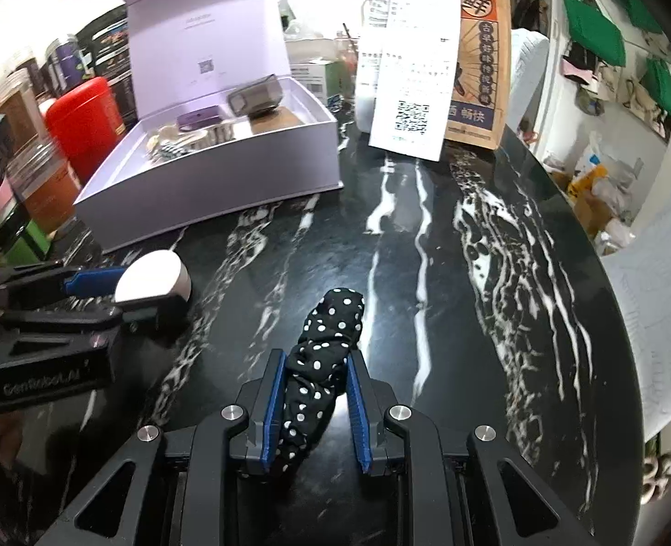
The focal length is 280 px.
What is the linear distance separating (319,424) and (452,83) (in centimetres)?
27.8

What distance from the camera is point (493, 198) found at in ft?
0.71

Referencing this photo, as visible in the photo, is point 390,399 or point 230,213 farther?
point 230,213

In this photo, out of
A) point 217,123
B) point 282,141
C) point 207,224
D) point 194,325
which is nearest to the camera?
point 194,325

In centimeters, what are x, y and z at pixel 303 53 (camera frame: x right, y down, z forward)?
(-4.1, -33.2, 33.3)

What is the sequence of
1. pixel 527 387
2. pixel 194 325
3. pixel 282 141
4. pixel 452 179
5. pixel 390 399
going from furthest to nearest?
pixel 452 179, pixel 282 141, pixel 194 325, pixel 527 387, pixel 390 399

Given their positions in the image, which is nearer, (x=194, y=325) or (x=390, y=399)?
(x=390, y=399)

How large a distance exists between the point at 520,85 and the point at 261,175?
1.672 feet

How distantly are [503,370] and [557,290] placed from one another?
8.3cm

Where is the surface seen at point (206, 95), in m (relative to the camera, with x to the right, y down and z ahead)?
(-0.169, -0.242, 0.299)

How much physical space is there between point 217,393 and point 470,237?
0.19m

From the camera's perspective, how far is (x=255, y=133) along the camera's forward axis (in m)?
0.22

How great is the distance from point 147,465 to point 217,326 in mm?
104

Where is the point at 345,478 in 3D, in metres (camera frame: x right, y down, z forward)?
(0.006, 0.086, 0.096)

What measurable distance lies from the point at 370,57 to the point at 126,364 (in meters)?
0.34

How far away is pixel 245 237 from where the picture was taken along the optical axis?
7.52 inches

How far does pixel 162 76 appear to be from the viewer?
26.5 centimetres

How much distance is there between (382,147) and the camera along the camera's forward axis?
25.0 centimetres

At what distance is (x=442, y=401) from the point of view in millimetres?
116

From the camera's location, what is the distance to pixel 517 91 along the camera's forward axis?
14.30 inches

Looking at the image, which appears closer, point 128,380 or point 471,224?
point 128,380

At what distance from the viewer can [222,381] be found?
0.13m

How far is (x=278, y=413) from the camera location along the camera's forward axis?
0.282 ft
